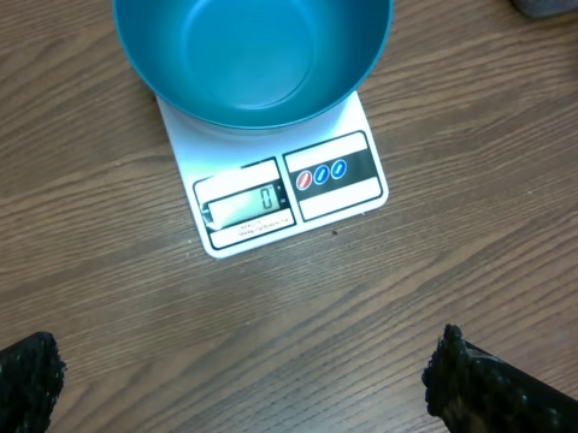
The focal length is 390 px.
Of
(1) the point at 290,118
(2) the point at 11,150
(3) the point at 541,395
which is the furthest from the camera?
(2) the point at 11,150

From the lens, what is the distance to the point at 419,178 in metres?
0.337

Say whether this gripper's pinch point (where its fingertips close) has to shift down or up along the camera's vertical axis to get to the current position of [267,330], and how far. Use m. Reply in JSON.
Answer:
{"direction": "down", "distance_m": 0.056}

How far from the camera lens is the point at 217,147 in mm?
298

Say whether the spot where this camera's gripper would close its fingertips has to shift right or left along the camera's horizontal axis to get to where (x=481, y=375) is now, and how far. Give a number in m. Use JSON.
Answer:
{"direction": "right", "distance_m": 0.049}

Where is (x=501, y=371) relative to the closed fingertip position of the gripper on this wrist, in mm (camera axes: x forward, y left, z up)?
(-15, -51, 4)

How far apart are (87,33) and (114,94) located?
6.1 centimetres

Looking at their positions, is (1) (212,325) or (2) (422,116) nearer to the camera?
(1) (212,325)

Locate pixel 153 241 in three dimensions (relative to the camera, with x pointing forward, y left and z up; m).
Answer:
(0.307, 0.109, -0.020)

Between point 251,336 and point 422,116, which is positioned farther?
point 422,116

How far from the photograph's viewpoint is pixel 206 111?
0.274 metres

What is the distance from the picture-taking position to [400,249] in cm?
32.9

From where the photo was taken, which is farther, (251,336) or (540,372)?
(540,372)

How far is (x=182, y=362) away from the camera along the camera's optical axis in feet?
0.983

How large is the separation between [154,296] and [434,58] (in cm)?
31.0

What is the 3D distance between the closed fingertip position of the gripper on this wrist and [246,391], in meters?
0.234

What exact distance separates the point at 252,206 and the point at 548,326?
0.854 ft

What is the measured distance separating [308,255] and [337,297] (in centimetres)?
4.1

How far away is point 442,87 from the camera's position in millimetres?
348

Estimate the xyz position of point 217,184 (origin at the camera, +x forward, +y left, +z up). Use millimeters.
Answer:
(297, 55, 24)

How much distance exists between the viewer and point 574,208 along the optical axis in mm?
349

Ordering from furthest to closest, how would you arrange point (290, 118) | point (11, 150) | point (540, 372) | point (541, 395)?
point (540, 372) > point (11, 150) > point (290, 118) > point (541, 395)

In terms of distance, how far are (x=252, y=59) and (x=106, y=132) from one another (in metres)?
0.134

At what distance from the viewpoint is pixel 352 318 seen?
0.318 metres

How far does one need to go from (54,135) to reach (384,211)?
280 millimetres

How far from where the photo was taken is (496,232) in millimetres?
339

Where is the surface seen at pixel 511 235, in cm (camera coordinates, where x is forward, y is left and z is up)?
(34.0, -18.3, -1.6)
